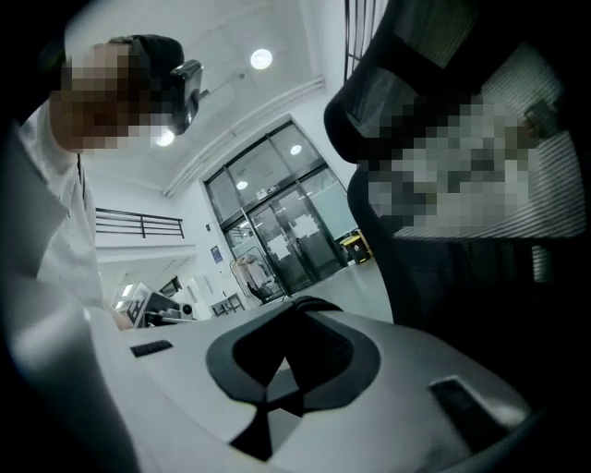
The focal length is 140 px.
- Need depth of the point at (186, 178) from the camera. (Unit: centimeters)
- 345.4 cm
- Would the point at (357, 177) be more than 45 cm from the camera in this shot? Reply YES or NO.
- NO
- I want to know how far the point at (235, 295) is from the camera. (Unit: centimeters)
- 327.6 cm
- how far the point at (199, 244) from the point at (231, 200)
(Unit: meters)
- 1.544 m
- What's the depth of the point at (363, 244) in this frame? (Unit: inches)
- 108.7 in
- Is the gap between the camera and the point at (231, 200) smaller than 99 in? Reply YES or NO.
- NO
